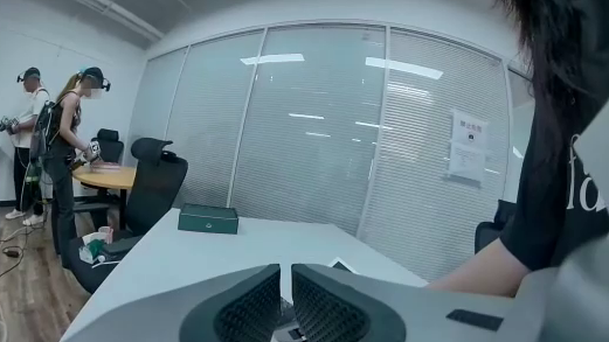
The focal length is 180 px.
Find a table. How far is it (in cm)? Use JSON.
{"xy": [188, 262], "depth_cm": 44.8}
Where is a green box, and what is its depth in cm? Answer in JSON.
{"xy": [208, 220], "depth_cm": 65.7}
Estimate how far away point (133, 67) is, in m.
1.918
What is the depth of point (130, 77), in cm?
192.3
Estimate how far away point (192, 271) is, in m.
0.412
